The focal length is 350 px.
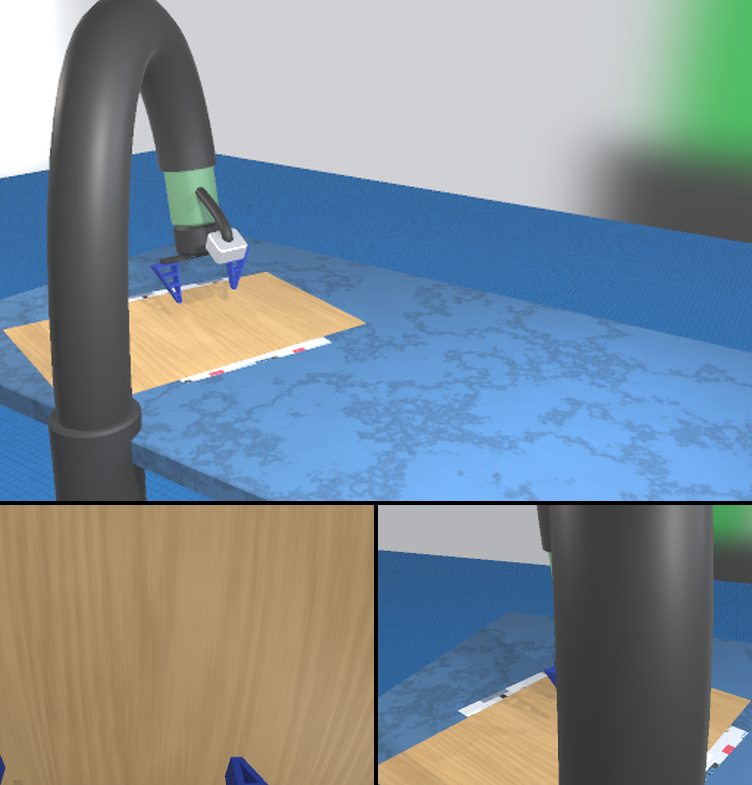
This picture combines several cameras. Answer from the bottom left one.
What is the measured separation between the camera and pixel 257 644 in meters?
0.136

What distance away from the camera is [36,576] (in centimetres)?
12.0

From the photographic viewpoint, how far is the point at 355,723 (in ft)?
0.509

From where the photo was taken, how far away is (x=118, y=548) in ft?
0.388

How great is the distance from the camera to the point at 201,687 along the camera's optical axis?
0.465 ft

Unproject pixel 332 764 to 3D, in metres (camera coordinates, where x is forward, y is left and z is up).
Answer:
(0.165, -0.078, -0.061)

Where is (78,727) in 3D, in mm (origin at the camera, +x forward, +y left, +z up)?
(146, 48, -36)

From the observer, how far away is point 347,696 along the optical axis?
5.85 inches

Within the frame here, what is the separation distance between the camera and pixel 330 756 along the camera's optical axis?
0.533ft

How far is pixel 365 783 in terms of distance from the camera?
173 millimetres

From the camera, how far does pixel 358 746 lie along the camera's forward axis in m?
0.161
